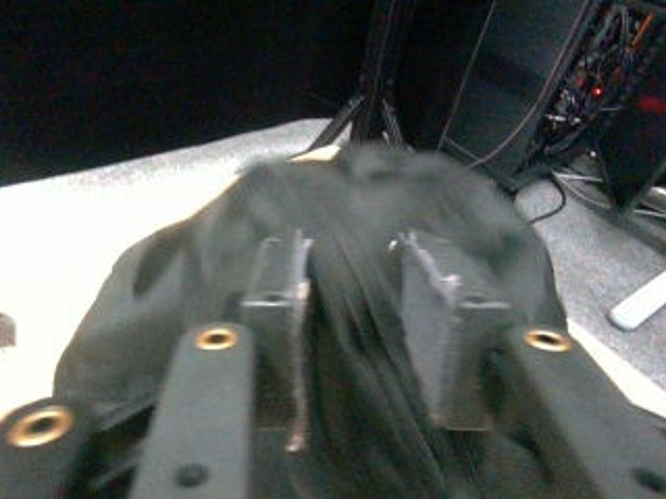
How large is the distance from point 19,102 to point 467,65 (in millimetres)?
1231

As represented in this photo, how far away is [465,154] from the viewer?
1602 mm

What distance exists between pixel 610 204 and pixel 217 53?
1.442m

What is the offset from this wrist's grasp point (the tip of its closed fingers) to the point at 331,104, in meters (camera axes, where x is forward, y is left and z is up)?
(1.433, 0.008, 0.500)

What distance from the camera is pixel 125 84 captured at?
105.2cm

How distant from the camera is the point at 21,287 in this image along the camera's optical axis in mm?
394

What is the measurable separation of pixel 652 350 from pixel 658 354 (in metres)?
0.017

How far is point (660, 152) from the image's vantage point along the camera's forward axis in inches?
55.91

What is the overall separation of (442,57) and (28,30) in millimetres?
1144

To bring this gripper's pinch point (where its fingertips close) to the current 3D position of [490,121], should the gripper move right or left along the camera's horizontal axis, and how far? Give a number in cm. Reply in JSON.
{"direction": "right", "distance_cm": 50.5}

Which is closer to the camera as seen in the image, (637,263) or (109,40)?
(109,40)

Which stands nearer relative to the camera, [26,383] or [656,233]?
[26,383]

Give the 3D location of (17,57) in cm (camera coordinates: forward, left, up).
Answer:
(87.9, 64.1, 39.2)

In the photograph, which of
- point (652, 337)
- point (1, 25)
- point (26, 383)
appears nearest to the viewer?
point (26, 383)

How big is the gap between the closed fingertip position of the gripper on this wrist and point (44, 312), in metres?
0.371

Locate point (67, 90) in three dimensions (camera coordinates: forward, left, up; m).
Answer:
(0.979, 0.596, 0.358)

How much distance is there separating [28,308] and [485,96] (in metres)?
1.428

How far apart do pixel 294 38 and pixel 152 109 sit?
1.469 feet

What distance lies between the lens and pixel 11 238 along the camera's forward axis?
43.7cm

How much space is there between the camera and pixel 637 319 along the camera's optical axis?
1.342 meters

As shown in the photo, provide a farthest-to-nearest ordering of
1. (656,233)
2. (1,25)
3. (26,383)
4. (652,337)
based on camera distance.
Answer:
(656,233) → (652,337) → (1,25) → (26,383)

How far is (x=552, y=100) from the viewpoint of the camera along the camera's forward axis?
55.90 inches

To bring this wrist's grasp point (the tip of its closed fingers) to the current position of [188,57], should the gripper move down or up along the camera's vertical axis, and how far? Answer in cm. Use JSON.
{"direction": "up", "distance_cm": 48.8}

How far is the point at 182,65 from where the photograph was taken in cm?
111.3

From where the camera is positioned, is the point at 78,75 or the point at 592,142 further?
the point at 592,142

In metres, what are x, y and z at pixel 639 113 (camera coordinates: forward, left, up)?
(1.624, -1.068, 0.476)

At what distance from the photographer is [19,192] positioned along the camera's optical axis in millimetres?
1011
